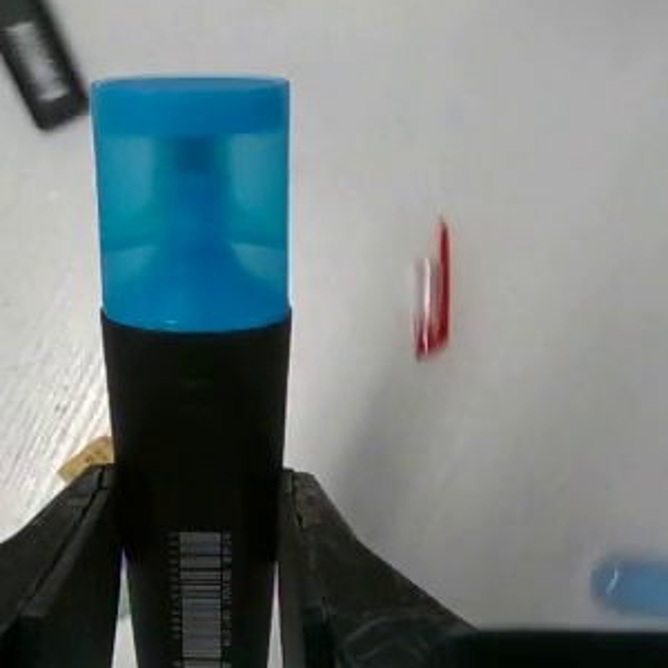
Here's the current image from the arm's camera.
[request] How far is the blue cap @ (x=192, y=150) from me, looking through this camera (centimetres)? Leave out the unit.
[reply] 11.0
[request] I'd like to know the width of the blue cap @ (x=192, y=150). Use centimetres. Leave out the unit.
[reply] 2.5
